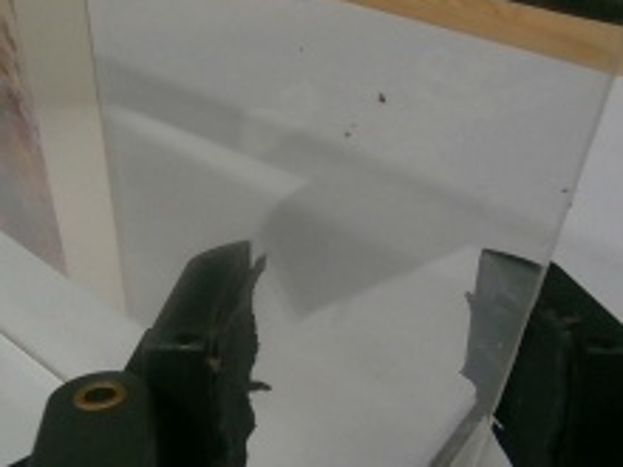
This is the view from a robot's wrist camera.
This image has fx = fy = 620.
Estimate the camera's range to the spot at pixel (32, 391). The camera sees the spot at pixel (32, 391) at a depth of 200 millimeters.
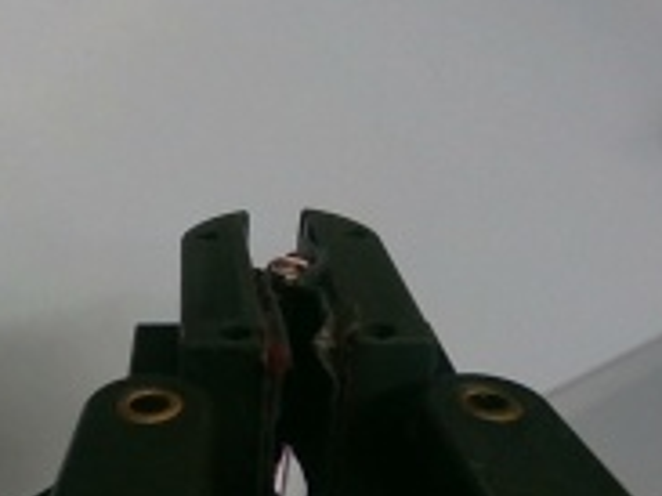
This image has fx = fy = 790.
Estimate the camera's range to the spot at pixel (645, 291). The camera sees the spot at pixel (645, 291) at a depth of 252 millimeters.
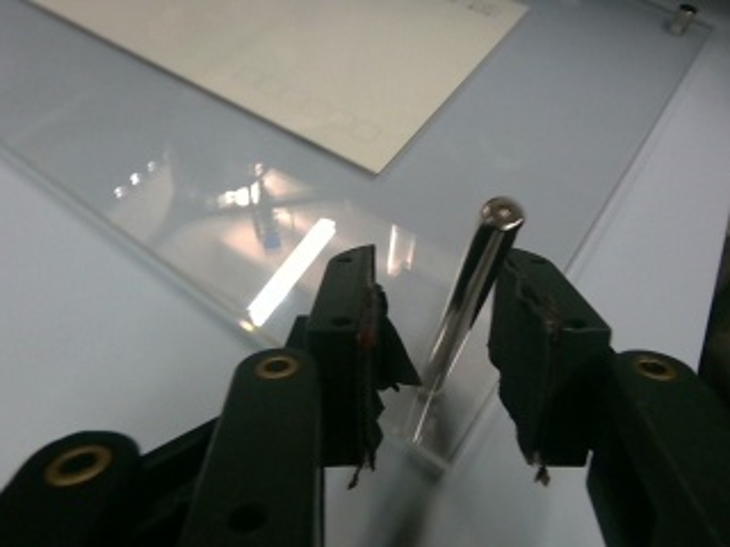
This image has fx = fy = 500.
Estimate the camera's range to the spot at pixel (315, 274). The camera sees the spot at pixel (315, 274) at a depth of 147 millimeters.
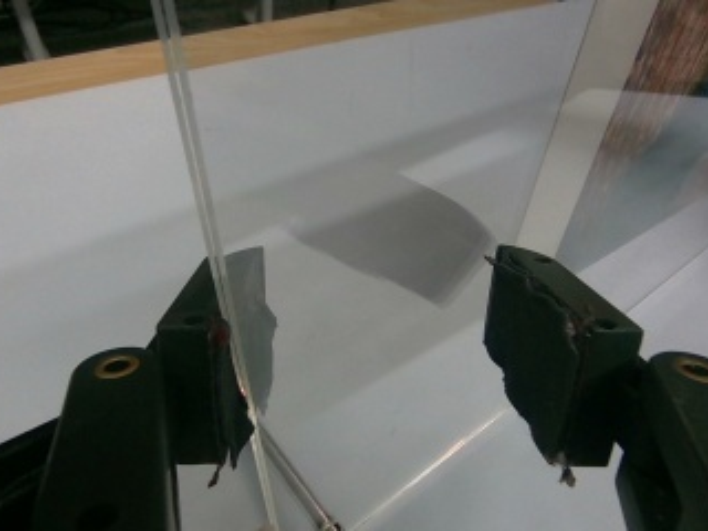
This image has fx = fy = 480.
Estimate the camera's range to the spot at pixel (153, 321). The camera sees the spot at pixel (153, 321) at a depth of 190 millimeters.
